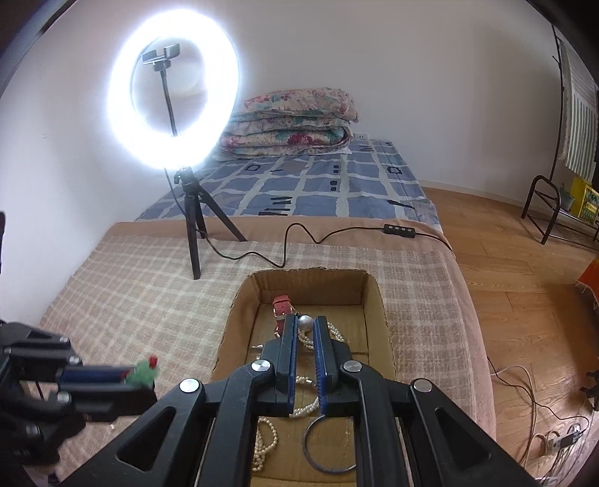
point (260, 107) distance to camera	0.859 m
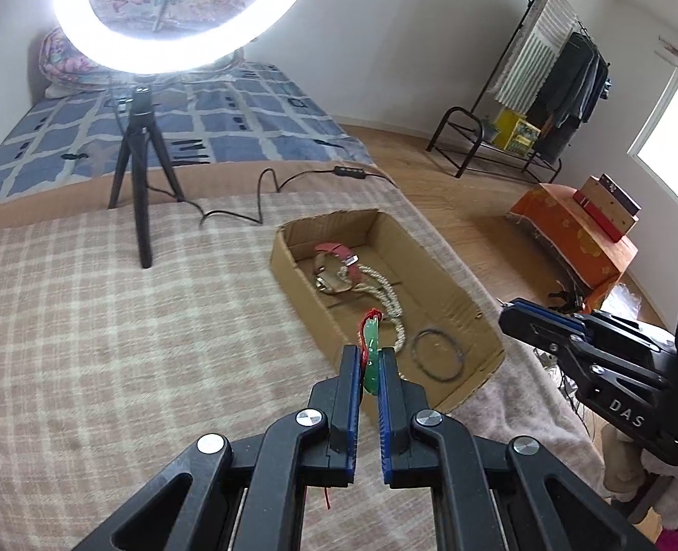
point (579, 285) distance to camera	1.290 m
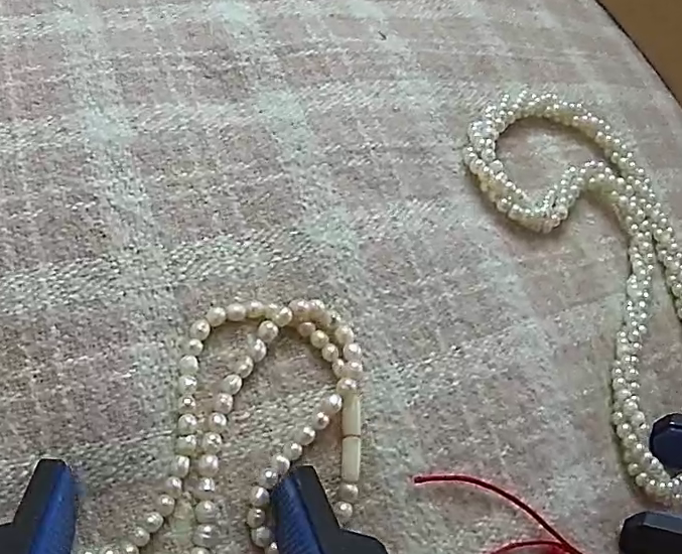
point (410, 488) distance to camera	0.131 m
